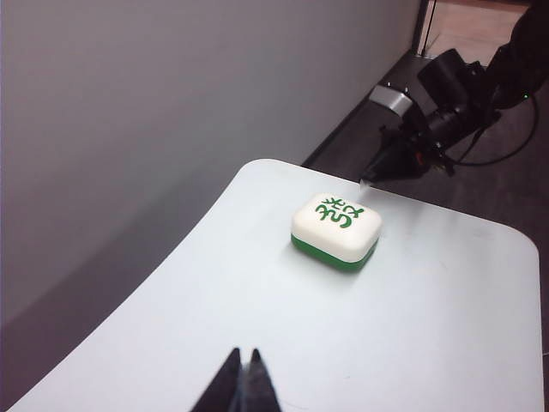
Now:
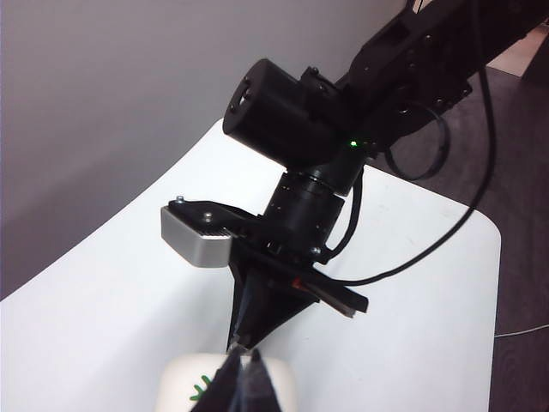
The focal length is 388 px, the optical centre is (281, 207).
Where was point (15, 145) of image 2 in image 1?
[62, 214]
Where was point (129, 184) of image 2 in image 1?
[168, 235]
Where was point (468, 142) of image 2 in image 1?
[500, 149]
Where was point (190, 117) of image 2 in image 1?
[218, 164]
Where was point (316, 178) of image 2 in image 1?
moved
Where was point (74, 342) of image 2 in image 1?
[127, 398]
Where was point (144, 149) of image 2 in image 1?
[178, 201]
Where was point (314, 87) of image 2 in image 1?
moved
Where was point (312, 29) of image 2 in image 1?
[325, 65]
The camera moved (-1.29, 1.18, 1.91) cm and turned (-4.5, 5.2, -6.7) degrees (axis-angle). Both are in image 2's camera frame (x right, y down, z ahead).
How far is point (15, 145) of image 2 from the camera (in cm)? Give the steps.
In image 1: (62, 214)
Lens distortion: small
With the camera's turn undone = (62, 214) rotated by (4.5, -5.2, 6.7) degrees = (14, 154)
Disparity in y = 154 - 145 = 9 px, too small to triangulate
Estimated depth ≈ 70.5 cm
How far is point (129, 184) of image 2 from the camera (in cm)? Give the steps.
In image 1: (168, 235)
Lens distortion: small
With the camera's turn undone = (168, 235) rotated by (4.5, -5.2, 6.7) degrees = (128, 189)
Disparity in y = 189 - 184 = 5 px, too small to triangulate
Estimated depth ≈ 103.0 cm
